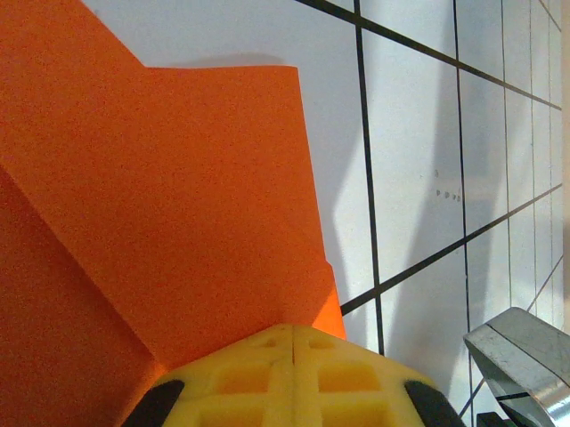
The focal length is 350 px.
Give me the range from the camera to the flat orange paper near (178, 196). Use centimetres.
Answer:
7.5
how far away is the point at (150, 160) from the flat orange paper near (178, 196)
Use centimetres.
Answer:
0.9
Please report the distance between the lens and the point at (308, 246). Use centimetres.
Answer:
10.3
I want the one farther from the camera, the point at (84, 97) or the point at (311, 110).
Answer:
point at (311, 110)
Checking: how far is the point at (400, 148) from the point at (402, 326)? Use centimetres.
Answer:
7.6
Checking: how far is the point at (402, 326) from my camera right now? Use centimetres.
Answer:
15.1
